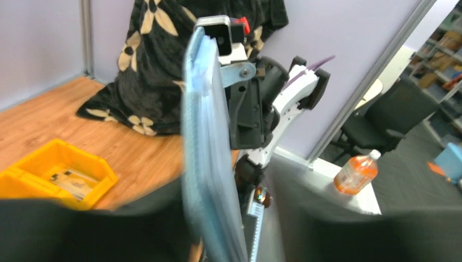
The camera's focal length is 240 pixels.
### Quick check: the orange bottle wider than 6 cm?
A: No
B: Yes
B

